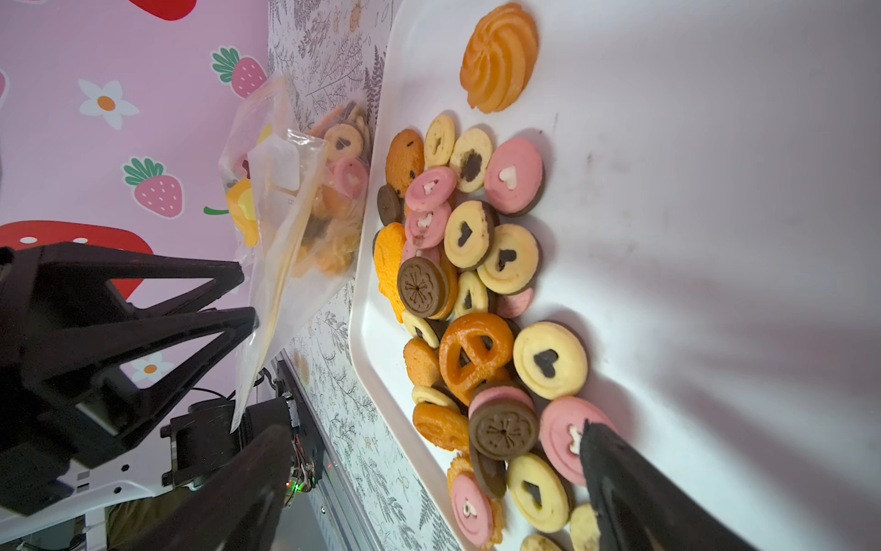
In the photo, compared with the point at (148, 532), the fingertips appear higher.
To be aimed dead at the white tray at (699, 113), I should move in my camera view up.
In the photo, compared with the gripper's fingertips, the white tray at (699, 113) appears higher.
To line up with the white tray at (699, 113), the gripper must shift right.
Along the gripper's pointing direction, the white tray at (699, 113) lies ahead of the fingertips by 4.4cm.
